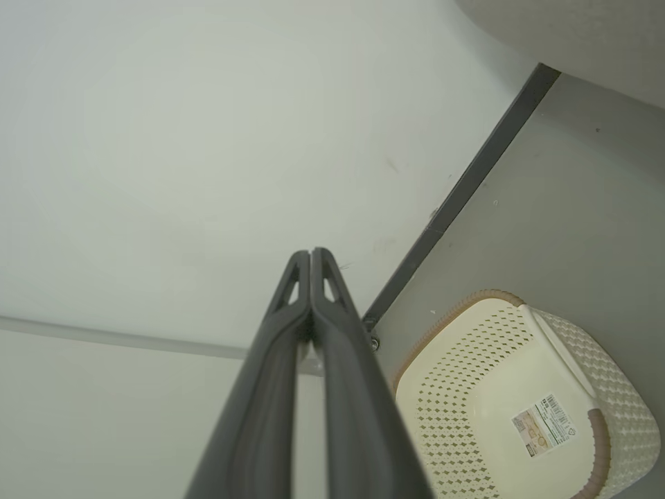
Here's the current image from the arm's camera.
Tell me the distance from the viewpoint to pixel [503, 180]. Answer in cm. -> 62.3 cm
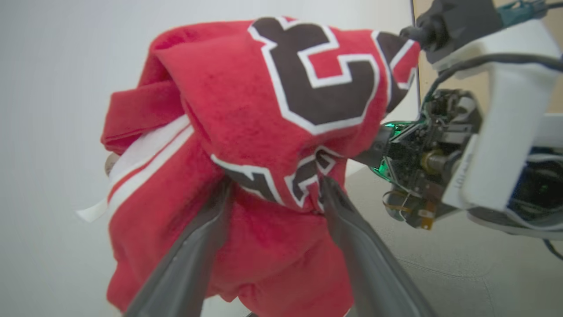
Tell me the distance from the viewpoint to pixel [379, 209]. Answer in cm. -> 58.2 cm
